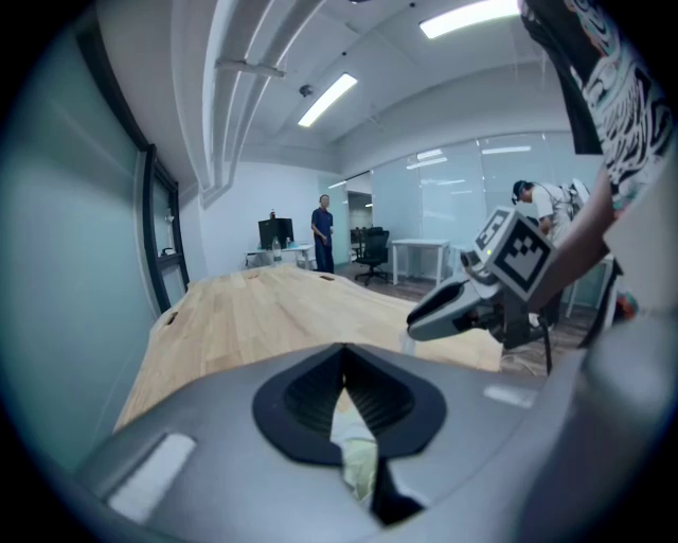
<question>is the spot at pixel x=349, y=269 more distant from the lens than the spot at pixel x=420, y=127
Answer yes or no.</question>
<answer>yes</answer>
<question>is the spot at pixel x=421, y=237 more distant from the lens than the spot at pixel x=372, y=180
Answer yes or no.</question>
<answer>no</answer>
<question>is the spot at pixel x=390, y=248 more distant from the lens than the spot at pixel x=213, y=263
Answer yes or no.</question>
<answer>yes</answer>
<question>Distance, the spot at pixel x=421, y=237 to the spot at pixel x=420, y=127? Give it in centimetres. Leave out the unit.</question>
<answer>217</answer>
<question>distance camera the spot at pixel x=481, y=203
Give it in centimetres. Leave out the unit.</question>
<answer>199</answer>
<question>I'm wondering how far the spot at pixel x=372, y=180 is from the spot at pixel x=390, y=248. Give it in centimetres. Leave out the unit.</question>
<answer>168</answer>
